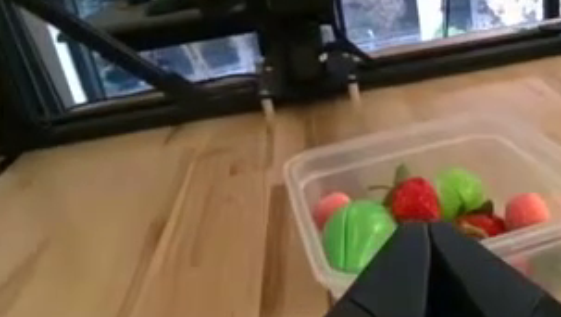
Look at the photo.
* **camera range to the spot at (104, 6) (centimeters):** 137.4
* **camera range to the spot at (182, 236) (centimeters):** 50.5
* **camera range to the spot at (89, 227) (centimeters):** 55.9
